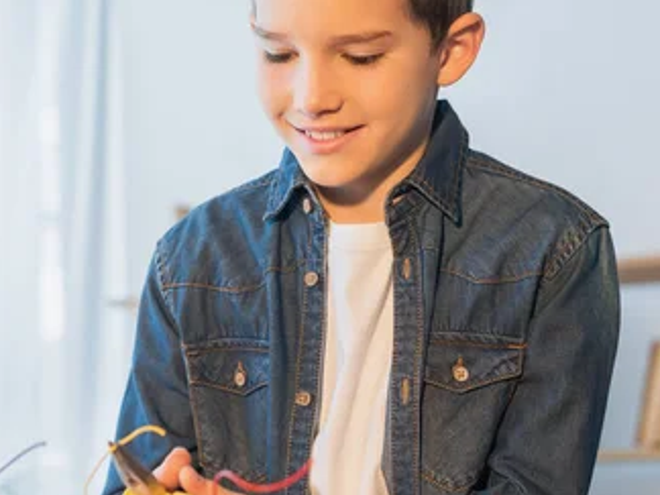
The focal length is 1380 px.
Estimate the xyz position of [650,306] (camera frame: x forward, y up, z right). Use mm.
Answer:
(3669, -155, 843)

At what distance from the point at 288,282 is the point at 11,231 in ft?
8.34

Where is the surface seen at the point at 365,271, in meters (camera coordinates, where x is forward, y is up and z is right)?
(1.35, -0.02, 0.03)

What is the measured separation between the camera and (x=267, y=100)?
1.23 metres

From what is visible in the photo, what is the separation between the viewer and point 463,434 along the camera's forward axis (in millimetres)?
1248

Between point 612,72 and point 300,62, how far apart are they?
2.70 m

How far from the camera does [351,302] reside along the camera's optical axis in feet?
4.43

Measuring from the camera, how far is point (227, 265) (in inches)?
54.5

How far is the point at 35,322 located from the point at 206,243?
2548 mm

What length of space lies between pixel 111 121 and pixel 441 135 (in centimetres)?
305

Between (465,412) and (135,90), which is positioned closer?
(465,412)

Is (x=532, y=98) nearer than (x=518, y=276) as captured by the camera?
No

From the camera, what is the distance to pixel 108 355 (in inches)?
163

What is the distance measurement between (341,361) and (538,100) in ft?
8.44

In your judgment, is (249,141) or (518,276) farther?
(249,141)

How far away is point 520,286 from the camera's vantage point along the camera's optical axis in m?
1.26

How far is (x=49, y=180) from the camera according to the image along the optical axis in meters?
4.00

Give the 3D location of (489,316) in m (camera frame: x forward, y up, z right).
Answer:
(1.26, -0.06, 0.15)

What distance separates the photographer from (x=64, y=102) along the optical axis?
13.2ft

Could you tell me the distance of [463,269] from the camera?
1.29 meters

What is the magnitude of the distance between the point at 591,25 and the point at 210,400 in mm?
2680
